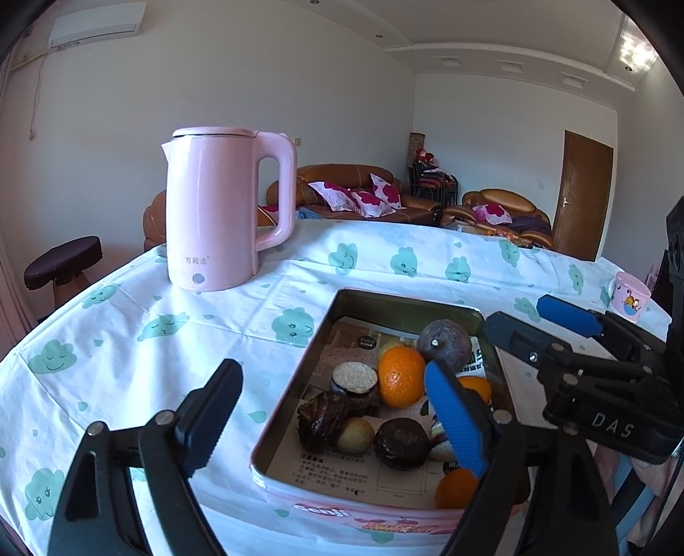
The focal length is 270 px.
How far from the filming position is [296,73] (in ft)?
7.101

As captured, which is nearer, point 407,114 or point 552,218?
point 552,218

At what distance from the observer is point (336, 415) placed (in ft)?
0.472

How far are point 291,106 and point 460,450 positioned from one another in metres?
2.915

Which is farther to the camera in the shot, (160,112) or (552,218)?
(552,218)

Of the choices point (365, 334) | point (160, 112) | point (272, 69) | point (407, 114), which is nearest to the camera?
point (365, 334)

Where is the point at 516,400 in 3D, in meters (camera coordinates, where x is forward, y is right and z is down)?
(0.188, 0.160, 0.108)

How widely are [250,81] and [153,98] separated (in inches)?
35.84

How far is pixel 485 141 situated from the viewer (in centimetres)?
339.2

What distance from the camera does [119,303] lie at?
248 millimetres

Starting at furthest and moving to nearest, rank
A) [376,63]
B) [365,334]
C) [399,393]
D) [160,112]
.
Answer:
1. [376,63]
2. [160,112]
3. [365,334]
4. [399,393]

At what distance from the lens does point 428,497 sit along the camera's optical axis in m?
0.117

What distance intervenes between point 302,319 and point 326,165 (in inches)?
107.24

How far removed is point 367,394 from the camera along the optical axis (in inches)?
6.53

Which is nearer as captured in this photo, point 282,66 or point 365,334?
point 365,334

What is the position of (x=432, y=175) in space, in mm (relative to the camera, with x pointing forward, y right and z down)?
(3611, 1344, -1516)

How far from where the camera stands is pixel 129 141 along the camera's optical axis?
1301 mm

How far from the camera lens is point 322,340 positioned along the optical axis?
230 millimetres

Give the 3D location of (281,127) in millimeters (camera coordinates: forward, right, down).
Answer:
(2301, -580, -1489)

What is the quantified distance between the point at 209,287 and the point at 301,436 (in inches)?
9.79

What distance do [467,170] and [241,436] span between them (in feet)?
14.845

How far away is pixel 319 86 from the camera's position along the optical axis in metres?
2.437

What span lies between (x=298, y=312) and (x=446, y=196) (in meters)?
3.957
